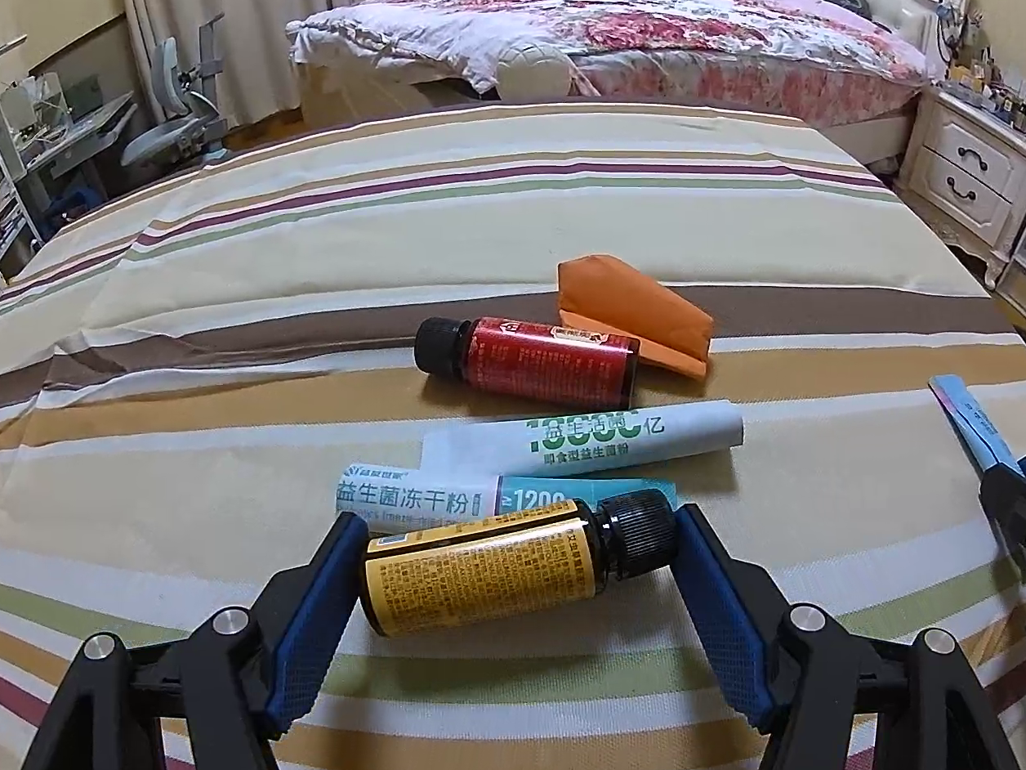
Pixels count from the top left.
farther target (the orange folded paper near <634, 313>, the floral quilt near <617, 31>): The floral quilt
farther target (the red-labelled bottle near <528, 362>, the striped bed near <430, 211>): The striped bed
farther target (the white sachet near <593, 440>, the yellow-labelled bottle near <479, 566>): The white sachet
